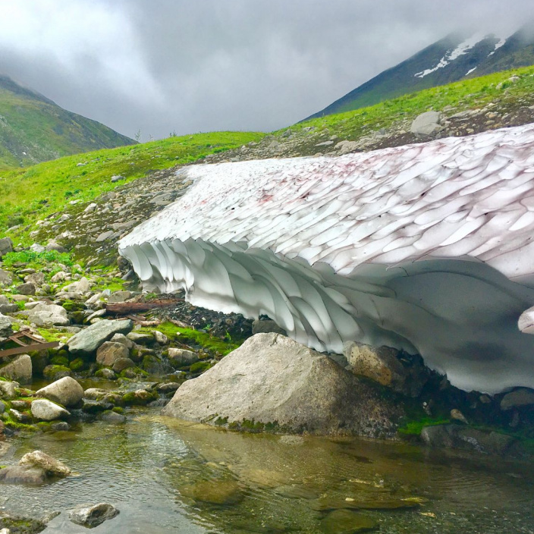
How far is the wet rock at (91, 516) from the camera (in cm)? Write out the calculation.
Opposite edges: (71, 520), (118, 510)
Actual size ≈ 30.9 cm
Size in the image = sqrt((118 - 71)^2 + (520 - 510)^2) = 48 px
Focal length ≈ 540 px
Depth = focal length * actual size / size in the image = 540 * 30.9 / 48 = 347.6 cm
